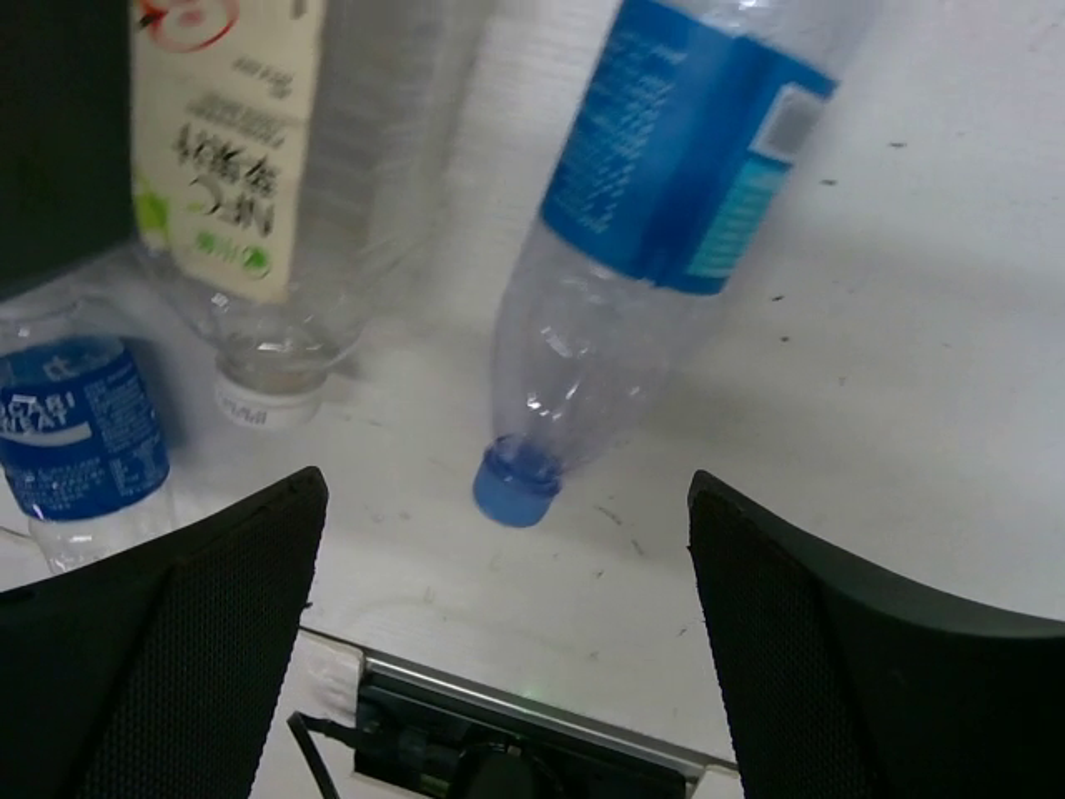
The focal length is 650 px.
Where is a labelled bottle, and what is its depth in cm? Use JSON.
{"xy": [708, 95], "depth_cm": 15.6}
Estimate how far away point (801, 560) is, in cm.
9.2
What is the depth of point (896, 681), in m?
0.063
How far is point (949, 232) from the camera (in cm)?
21.3
